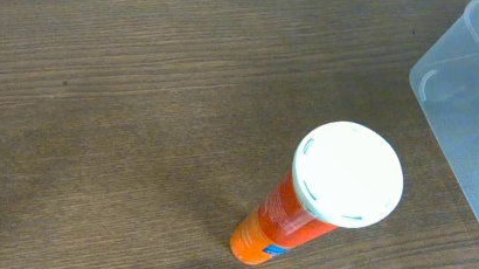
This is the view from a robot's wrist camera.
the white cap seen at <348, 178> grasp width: 3.4 centimeters
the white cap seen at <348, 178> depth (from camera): 11.7 centimeters
